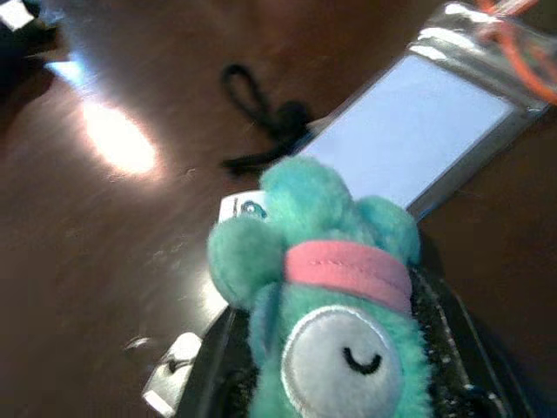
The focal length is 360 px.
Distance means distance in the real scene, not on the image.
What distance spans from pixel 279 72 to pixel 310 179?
0.10 metres

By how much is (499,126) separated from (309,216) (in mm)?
81

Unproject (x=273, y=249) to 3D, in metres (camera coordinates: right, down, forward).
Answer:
(-0.002, 0.010, 0.087)

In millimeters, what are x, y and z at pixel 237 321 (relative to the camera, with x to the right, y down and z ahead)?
(-10, 25, 78)

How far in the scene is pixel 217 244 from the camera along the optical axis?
8.5cm

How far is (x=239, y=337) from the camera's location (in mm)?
76

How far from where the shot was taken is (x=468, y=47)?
0.14 meters

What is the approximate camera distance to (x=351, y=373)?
2.72 inches

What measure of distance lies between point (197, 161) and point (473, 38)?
127 millimetres

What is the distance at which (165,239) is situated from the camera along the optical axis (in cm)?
15.1

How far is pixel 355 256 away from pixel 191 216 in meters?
0.09

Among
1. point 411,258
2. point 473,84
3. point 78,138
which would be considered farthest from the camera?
point 78,138

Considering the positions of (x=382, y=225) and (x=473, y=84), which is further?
(x=473, y=84)

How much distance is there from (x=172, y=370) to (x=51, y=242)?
0.333 ft

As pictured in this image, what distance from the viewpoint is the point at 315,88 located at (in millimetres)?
160

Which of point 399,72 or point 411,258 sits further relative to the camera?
point 399,72

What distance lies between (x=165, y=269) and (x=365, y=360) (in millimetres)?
97

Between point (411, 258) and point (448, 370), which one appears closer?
point (448, 370)

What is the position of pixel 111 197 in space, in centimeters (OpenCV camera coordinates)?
(-8.5, -0.5, 17.6)

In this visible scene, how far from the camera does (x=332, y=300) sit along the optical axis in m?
0.08

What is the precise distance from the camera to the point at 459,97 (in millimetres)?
131

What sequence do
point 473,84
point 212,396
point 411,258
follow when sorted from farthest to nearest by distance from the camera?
point 473,84
point 411,258
point 212,396

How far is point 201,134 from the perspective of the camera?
174mm
